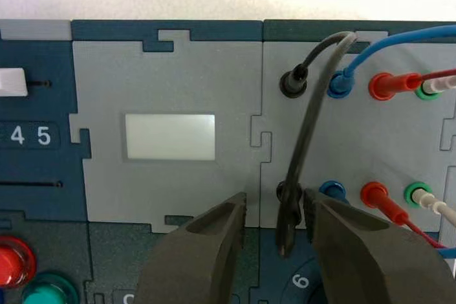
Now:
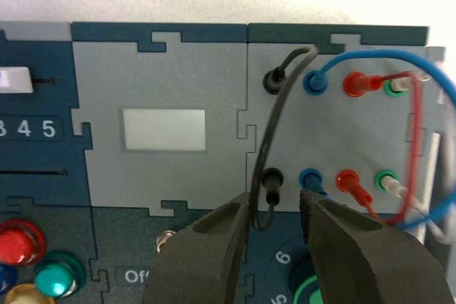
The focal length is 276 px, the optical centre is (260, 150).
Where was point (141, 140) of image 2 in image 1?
[144, 148]
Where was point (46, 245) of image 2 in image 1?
[36, 265]
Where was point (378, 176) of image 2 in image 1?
[409, 190]
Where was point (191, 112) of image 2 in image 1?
[199, 118]
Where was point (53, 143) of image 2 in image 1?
[48, 151]
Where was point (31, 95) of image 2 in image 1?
[25, 99]
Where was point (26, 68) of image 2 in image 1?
[21, 70]
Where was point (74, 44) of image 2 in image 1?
[74, 43]
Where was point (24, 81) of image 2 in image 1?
[18, 83]
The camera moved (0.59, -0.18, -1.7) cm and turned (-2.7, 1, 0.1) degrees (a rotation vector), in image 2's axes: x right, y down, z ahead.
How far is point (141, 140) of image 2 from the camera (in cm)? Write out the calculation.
In image 1: (144, 148)
Lens distortion: small
With the camera's turn undone = (144, 148) rotated by (2.7, -1, -0.1) degrees = (138, 135)
Disparity in y = 135 - 140 = -5 px, too small to triangulate
Estimated depth ~ 16.6 cm
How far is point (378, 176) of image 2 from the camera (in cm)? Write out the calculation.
In image 1: (409, 190)
Lens distortion: small
With the camera's turn undone = (409, 190) rotated by (2.7, -1, -0.1) degrees = (402, 176)
Disparity in x = 402 - 378 = 24 px
Pixels from centre = 402 - 260 = 142 px
Depth = (focal length * move right - pixels from centre * move ahead) / disparity = (276 * 0.59 - 142 * (-1.7)) / 24 = (162.84 - (-241.4)) / 24 = 404.24 / 24 = 16.8 cm
